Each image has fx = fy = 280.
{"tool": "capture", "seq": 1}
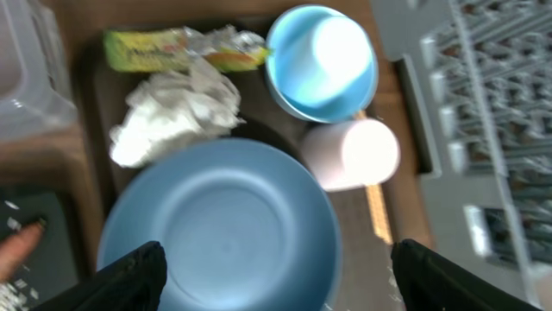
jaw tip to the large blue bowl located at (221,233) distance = 20 centimetres
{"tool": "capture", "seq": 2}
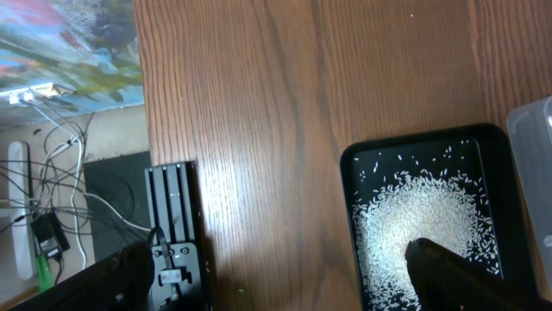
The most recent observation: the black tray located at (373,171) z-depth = 35 centimetres
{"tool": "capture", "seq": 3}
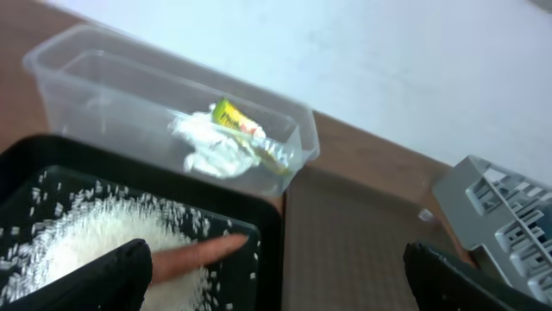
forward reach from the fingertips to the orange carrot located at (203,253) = 13 centimetres
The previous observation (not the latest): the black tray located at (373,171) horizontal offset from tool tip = right by 12 centimetres
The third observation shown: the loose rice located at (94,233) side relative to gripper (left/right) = left
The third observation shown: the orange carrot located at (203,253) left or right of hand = left
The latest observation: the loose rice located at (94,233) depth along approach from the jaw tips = 13 centimetres
